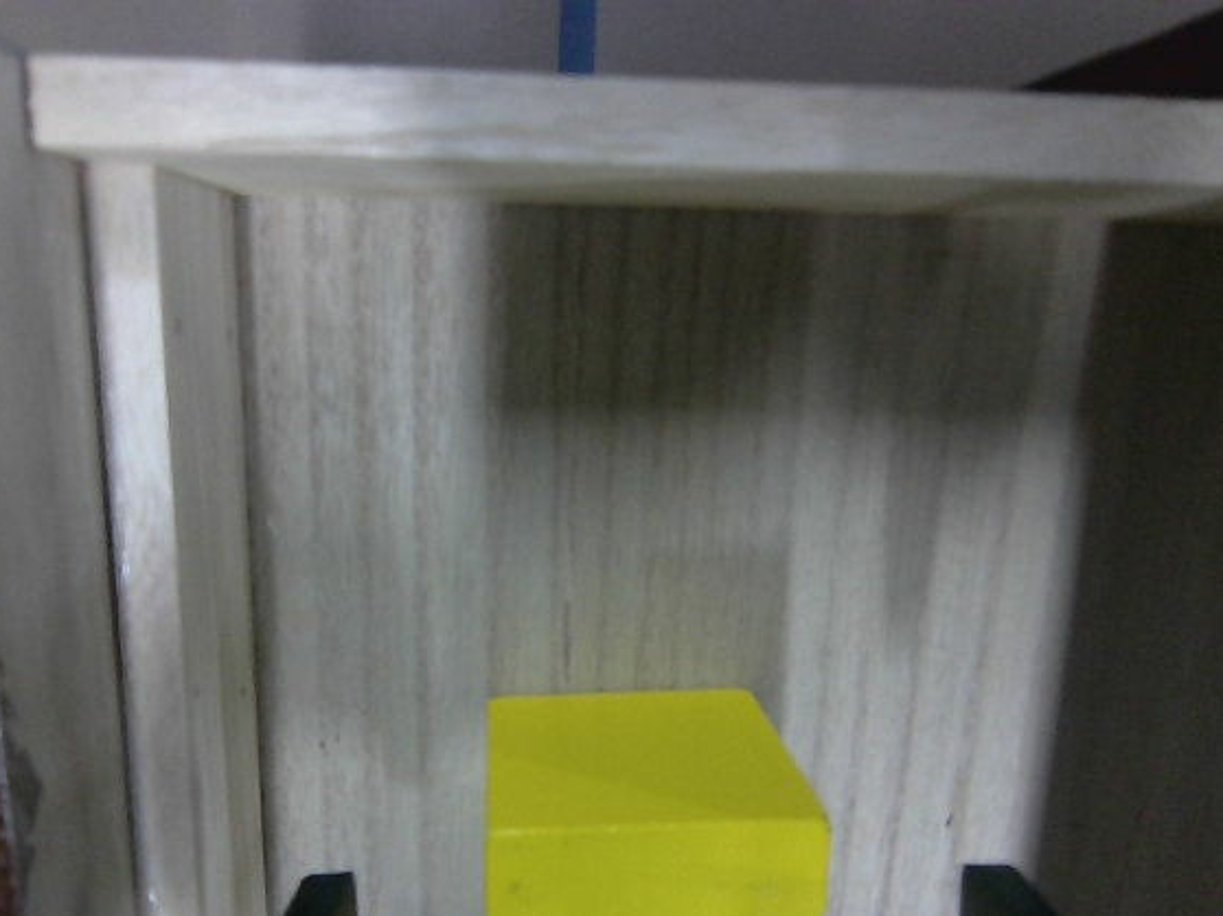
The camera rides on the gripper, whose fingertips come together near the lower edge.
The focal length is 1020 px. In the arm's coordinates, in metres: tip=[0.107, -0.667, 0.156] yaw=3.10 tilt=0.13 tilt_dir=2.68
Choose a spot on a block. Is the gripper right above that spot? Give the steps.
Block: at (658, 853)
Going straight down, the gripper lands at: (652, 894)
Gap right in the picture ≈ 0.000 m
Gap up in the picture ≈ 0.011 m
Picture right, in the arm's axes = (cos(yaw), sin(yaw)) = (cos(3.10), sin(3.10)) = (-0.999, 0.042)
Picture up, in the arm's axes = (-sin(yaw), cos(yaw)) = (-0.042, -0.999)
Move = gap right × picture right + gap up × picture up = 0.000 × (-0.999, 0.042) + 0.011 × (-0.042, -0.999) = (0.000, -0.011) m
Goal = tip + move = (0.107, -0.667) + (0.000, -0.011) = (0.107, -0.678) m
Distance to move = √(0.000² + (-0.011)²) = 0.011 m
Lined up (within 0.02 m)? 0.011 < 0.02, so yes
